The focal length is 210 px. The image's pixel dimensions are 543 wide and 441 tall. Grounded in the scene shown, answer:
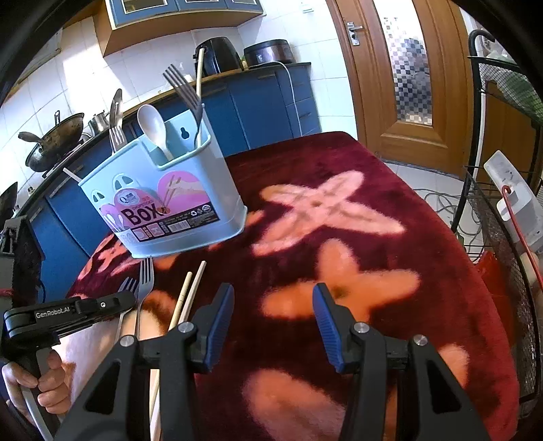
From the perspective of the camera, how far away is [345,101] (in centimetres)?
115.9

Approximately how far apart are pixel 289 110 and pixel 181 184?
3.853 ft

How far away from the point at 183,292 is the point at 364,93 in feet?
4.829

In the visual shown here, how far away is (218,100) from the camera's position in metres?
0.735

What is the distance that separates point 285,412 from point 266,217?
0.186 m

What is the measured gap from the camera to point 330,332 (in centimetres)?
8.0

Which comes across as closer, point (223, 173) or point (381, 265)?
point (381, 265)

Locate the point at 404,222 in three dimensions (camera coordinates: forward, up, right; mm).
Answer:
(163, 12, 122)

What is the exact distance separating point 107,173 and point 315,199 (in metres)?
0.232

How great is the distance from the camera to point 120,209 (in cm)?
19.1

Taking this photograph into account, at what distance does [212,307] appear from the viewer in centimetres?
9.4

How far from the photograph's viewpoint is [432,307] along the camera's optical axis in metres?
0.099

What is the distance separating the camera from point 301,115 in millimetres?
1191

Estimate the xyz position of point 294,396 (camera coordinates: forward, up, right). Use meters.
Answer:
(0.090, -0.090, 0.013)

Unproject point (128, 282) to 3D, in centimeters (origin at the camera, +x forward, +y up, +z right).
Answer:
(20.8, -5.8, -17.8)

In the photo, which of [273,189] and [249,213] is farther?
[273,189]

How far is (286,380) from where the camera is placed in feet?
0.325

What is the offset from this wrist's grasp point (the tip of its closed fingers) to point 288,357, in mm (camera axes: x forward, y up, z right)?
(-20, -37, 9)

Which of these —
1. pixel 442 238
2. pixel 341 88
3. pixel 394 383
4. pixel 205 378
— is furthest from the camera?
pixel 341 88

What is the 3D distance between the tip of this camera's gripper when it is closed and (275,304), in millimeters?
17

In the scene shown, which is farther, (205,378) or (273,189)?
(273,189)

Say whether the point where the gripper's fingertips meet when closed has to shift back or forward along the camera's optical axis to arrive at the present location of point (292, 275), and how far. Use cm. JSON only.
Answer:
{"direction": "forward", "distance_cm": 2.7}

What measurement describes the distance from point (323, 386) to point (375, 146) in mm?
1555

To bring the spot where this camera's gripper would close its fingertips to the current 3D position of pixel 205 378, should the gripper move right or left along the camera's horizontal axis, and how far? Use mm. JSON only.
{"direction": "left", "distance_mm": 46}

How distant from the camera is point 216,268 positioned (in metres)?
0.187

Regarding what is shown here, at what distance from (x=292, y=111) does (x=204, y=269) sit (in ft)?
4.074

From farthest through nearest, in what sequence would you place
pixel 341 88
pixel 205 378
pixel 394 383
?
pixel 341 88 > pixel 205 378 > pixel 394 383
